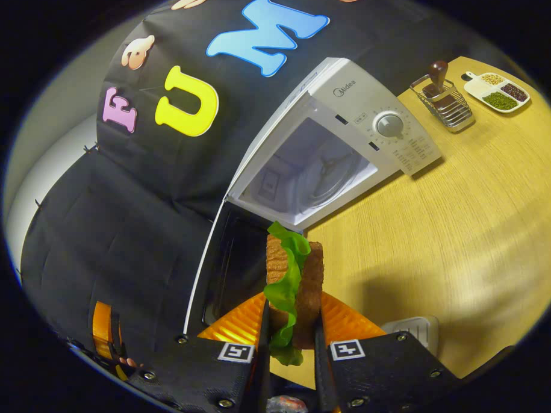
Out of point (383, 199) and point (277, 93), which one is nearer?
point (383, 199)

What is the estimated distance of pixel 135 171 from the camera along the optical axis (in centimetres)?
91.2

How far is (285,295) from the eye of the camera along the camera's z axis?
100 millimetres

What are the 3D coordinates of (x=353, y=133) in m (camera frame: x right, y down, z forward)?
(0.123, -0.135, 0.275)

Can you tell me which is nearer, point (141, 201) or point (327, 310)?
point (327, 310)

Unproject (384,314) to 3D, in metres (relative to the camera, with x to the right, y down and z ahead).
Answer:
(0.157, 0.180, 0.209)

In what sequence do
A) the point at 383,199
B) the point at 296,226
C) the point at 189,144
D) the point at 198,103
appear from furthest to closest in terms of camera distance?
the point at 189,144
the point at 198,103
the point at 296,226
the point at 383,199

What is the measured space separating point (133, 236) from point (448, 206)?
164.5 cm

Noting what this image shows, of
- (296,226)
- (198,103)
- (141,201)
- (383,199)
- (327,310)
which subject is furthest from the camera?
(141,201)

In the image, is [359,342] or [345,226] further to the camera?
[345,226]

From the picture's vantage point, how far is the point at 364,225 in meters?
0.347

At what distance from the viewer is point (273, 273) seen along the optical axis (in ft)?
0.376

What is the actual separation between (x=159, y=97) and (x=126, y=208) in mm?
920

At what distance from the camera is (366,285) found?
26.9cm

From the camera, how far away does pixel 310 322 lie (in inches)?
3.76

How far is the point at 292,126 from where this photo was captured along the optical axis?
281mm

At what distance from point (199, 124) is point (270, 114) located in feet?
0.950

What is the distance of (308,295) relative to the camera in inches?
4.11

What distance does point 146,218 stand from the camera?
43.66 inches

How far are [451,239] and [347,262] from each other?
7.81 inches

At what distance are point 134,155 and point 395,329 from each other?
1274mm

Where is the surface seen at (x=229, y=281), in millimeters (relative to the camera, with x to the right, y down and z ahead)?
(-78, 139, 291)

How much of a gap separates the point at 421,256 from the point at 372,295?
104 mm
